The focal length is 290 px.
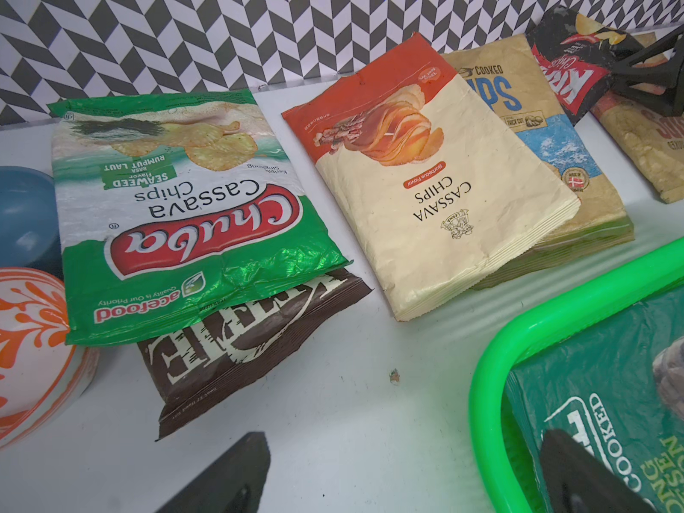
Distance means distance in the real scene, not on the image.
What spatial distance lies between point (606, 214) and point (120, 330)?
0.444 m

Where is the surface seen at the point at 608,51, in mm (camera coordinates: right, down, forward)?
(375, -273, 365)

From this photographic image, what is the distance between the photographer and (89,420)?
0.256m

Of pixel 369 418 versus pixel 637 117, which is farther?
pixel 637 117

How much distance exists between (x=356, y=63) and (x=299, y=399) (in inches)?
16.80

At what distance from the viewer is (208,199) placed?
0.289 m

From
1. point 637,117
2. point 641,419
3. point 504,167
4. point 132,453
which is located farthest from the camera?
point 637,117

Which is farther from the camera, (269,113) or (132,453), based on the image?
(269,113)

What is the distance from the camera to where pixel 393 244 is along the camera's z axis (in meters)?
0.282

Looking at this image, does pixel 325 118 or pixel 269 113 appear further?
pixel 269 113

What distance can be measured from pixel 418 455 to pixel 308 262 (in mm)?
172

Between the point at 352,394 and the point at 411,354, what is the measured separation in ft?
0.204

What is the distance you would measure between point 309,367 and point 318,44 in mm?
388

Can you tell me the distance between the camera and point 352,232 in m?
0.304

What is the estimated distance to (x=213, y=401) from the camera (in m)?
0.226

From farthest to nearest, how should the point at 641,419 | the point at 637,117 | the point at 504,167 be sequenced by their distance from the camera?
the point at 637,117 → the point at 504,167 → the point at 641,419

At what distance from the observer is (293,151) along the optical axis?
38.1cm

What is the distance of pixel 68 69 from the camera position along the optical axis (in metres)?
0.389

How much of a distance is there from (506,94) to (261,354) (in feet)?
1.296

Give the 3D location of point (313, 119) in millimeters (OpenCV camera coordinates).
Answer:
(-30, -161, 381)

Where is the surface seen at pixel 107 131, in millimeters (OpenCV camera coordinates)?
(-235, -119, 350)

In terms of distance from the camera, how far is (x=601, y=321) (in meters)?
0.194

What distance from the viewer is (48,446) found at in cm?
25.1
